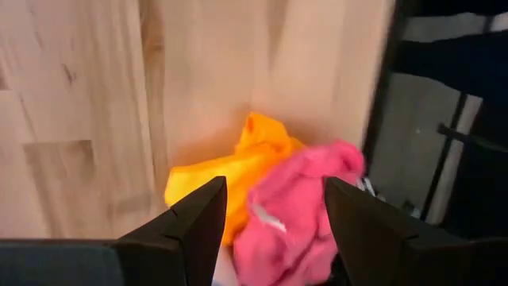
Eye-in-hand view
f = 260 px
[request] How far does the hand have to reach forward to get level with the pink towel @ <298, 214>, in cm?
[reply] about 9 centimetres
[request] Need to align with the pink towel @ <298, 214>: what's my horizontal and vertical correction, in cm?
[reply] right: 2 centimetres, down: 7 centimetres
